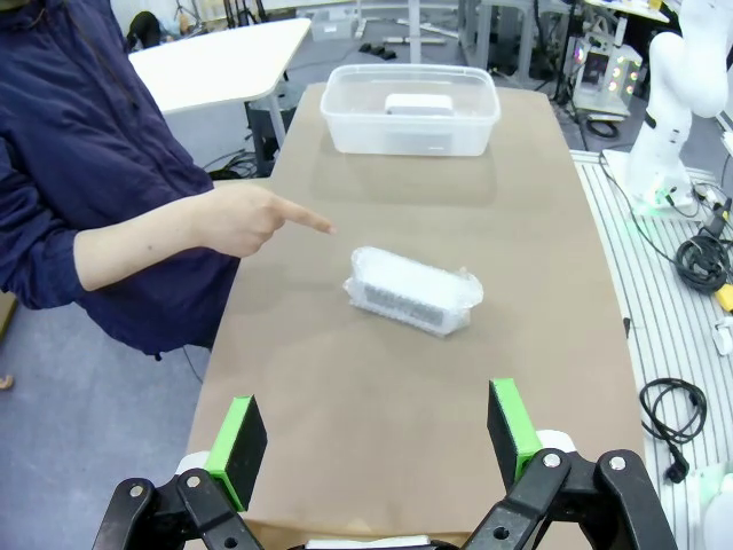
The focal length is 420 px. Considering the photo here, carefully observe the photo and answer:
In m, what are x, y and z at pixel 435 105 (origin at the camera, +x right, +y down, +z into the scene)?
(0.127, -0.337, 0.743)

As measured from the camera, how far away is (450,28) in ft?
10.945

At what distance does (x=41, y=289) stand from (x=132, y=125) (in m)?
0.262

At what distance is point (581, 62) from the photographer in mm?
2208

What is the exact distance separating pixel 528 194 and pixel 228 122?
7.654 ft

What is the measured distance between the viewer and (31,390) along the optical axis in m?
1.542

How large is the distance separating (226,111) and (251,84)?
1812 millimetres

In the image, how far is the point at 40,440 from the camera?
1.397 m

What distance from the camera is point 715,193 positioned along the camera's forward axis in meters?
0.879

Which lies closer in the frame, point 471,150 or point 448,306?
point 448,306

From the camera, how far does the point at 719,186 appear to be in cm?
90.0

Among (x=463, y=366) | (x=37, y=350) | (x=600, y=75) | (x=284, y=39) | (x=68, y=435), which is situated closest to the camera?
(x=463, y=366)

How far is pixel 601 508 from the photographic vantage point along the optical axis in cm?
8.2

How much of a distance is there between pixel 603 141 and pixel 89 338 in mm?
3090

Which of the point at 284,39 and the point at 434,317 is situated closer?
the point at 434,317

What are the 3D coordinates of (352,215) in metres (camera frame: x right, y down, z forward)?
(-0.029, -0.111, 0.691)

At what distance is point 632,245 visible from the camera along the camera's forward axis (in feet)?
2.602

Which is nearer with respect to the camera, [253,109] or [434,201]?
[434,201]

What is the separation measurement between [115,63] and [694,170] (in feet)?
4.661

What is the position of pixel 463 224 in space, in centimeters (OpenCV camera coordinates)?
(15.4, -9.5, 66.8)

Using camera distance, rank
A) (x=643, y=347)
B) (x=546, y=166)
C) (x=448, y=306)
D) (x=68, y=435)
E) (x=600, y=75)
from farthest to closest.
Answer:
(x=600, y=75)
(x=68, y=435)
(x=546, y=166)
(x=643, y=347)
(x=448, y=306)

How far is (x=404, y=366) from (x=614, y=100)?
288.8 centimetres

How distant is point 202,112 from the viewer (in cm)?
259.8
